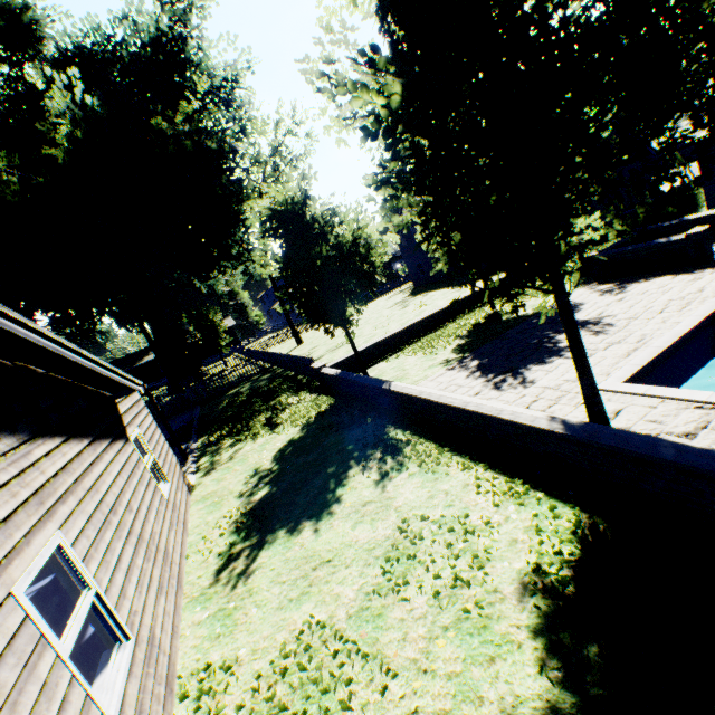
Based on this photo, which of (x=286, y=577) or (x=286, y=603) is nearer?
(x=286, y=603)

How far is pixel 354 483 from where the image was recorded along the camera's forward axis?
730 cm

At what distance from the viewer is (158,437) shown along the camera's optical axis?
9781 mm

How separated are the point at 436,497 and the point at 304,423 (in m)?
6.84

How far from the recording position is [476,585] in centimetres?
416

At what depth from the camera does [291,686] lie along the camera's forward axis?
12.9ft

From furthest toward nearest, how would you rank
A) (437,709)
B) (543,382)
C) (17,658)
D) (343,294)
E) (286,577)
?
(343,294) > (543,382) > (286,577) > (437,709) > (17,658)

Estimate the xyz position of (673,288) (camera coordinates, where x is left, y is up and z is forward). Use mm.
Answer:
(-8966, 1952, 10156)

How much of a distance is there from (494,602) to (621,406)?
4.24 m

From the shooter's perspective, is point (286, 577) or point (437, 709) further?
point (286, 577)

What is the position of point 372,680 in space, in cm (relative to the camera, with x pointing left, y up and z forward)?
(-15, -331, 365)

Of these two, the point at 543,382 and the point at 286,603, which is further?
the point at 543,382

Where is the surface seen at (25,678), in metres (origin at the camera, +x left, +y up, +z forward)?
(2.45, -2.37, 2.64)

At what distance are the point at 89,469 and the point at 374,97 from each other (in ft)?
20.1

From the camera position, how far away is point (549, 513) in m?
4.71

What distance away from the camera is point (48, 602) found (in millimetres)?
7711

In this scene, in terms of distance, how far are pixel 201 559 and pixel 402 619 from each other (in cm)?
461

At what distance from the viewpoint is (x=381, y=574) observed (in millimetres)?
4789

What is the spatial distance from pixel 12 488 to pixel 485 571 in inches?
201

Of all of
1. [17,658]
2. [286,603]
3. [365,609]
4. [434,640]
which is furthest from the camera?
[286,603]

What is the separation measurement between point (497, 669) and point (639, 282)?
42.3ft

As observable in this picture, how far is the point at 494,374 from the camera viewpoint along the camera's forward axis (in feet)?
31.3

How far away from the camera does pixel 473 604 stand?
397 centimetres
